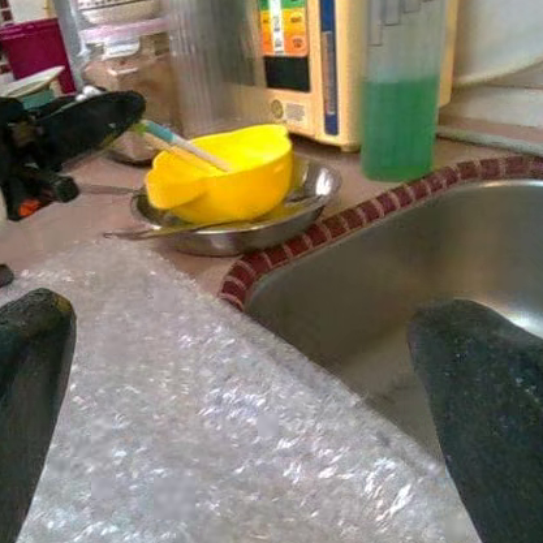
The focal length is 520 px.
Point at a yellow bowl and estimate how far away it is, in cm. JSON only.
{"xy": [202, 195], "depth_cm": 36.7}
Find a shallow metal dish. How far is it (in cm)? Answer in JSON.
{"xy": [242, 237], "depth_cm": 36.2}
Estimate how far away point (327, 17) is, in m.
0.440
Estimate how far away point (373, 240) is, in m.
0.422
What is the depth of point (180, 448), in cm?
20.4
